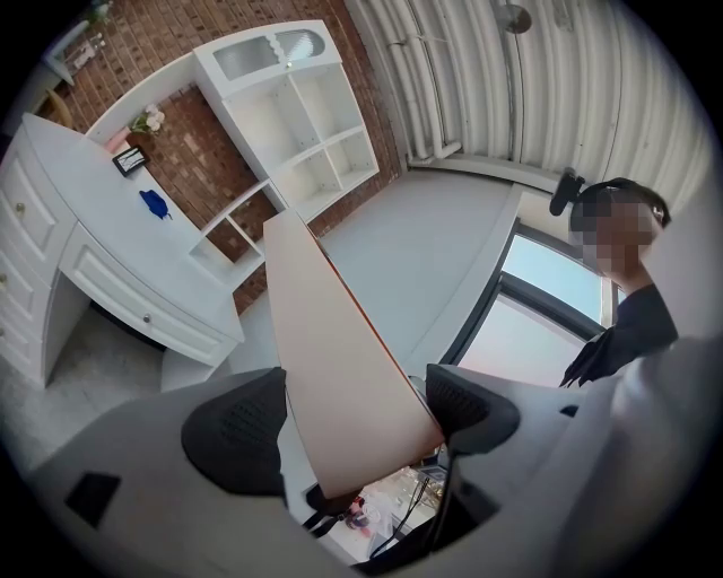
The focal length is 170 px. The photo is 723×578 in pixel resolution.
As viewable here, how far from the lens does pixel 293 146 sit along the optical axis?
31.11 inches

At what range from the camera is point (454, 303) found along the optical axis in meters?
0.666

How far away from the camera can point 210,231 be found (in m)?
0.763

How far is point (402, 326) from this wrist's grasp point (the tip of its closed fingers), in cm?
61.2

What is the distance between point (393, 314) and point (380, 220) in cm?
75.3

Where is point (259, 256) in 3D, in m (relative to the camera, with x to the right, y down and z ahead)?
(-0.506, -0.149, 0.774)

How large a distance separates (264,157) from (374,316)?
1.031m

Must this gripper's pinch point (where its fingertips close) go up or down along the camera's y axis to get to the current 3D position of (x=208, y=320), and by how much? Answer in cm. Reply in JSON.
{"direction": "down", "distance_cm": 5.0}

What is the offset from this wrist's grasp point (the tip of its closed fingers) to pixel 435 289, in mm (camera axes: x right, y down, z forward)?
(330, -39, 624)

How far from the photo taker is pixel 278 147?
74.6cm

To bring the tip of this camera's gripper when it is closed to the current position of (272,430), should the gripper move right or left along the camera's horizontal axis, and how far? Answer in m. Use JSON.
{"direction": "left", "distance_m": 0.048}

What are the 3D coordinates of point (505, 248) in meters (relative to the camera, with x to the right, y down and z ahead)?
(0.975, -0.254, 0.933)

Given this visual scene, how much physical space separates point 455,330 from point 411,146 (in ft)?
5.261

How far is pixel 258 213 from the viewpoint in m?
0.911

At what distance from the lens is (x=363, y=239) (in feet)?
3.649

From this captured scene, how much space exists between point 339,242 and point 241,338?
0.878m

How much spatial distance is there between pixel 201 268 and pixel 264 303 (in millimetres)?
551

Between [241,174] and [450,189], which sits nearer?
[241,174]

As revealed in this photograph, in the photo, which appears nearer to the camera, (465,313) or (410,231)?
(465,313)

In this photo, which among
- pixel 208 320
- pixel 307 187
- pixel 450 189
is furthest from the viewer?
pixel 450 189

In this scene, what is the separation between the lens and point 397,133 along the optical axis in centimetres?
124.4

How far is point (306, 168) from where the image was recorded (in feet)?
2.974

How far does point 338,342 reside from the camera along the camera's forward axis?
3.38 inches

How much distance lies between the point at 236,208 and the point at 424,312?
1142 mm

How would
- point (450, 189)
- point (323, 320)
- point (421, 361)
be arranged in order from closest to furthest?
point (323, 320) → point (421, 361) → point (450, 189)

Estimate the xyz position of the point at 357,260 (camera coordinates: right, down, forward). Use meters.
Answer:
(-0.019, -0.158, 1.013)

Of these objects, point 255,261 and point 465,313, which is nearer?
point 465,313
